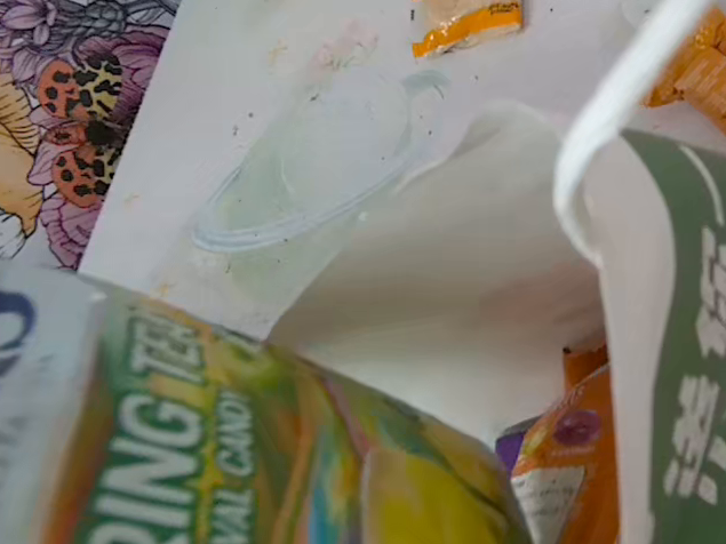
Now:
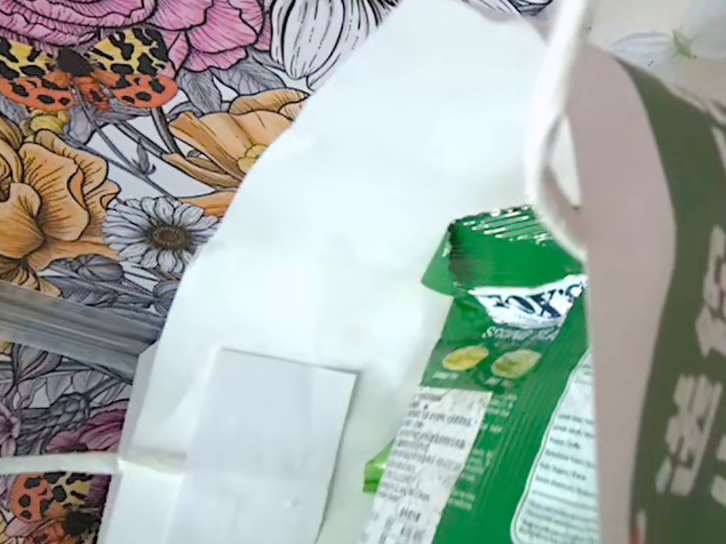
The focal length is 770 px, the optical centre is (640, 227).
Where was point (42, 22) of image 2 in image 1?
out of view
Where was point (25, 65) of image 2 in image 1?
out of view
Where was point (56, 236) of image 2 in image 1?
out of view
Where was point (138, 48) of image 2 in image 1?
out of view
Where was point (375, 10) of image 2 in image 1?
out of view
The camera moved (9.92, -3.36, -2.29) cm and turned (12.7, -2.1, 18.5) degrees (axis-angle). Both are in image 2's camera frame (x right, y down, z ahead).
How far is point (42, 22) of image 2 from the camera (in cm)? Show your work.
In image 1: out of view, so can't triangulate
Depth ≈ 60.1 cm
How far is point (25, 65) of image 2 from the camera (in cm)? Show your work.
In image 1: out of view, so can't triangulate
Depth ≈ 63.0 cm
